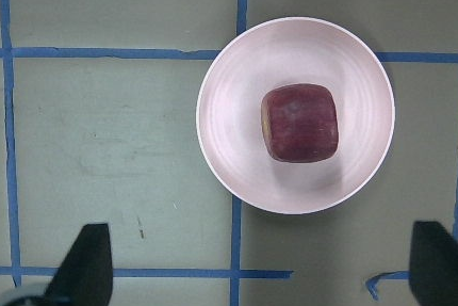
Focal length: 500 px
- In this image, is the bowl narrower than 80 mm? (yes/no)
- No
